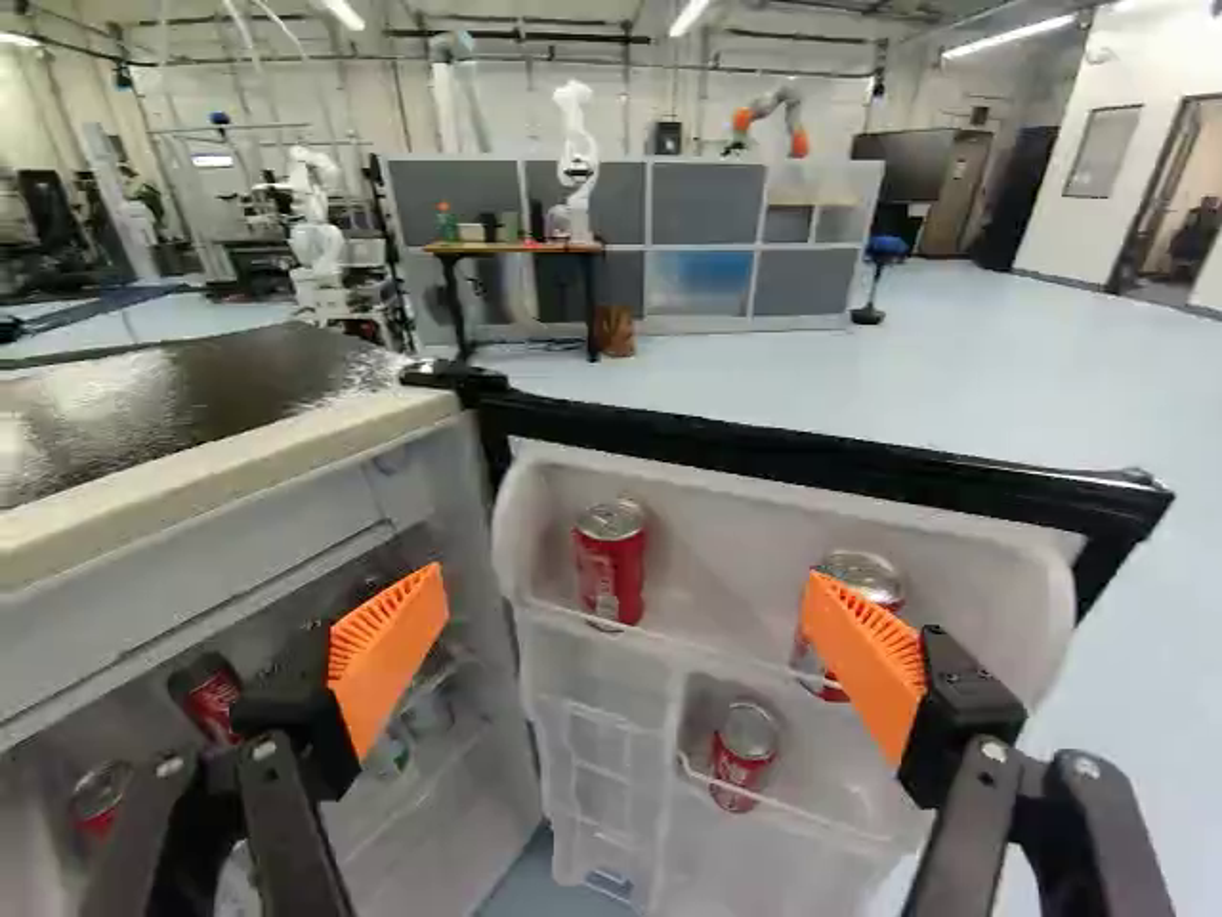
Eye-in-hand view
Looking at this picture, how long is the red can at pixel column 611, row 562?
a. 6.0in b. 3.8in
b
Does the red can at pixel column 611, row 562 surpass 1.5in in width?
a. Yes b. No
a
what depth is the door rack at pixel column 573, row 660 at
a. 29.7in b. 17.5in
b
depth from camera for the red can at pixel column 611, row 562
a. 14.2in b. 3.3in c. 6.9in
a
